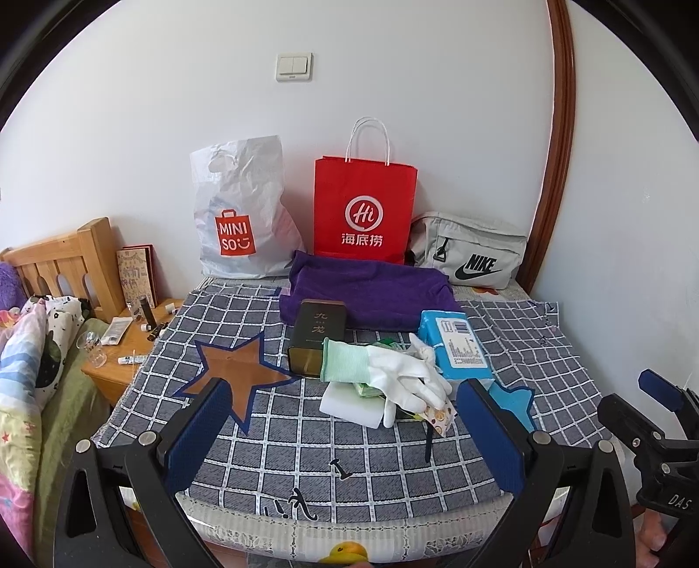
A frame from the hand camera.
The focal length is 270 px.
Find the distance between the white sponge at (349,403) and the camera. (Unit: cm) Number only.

32.9

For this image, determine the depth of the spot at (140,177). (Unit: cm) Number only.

57.9

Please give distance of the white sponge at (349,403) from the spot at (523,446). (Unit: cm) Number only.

28.6

